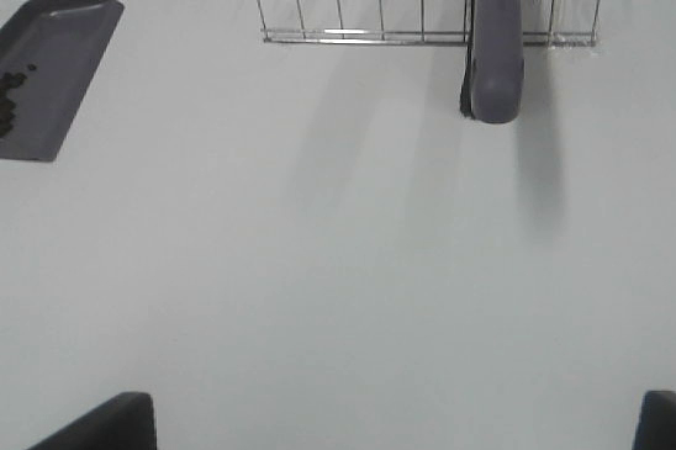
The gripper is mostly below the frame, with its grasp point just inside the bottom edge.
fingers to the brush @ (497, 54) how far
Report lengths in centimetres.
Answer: 24.6
